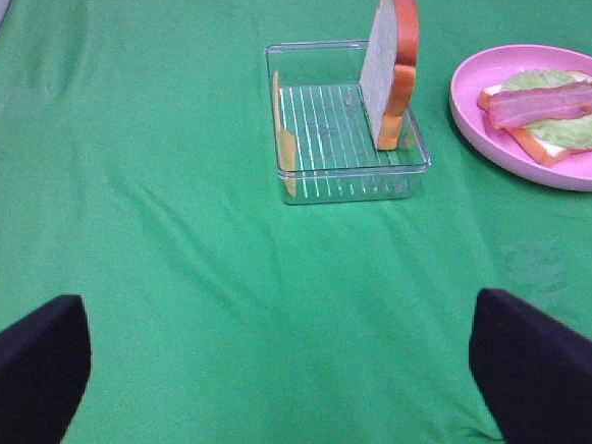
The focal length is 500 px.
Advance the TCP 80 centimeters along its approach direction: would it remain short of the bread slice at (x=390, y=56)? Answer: Nope.
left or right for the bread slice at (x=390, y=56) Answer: I'm going with right.
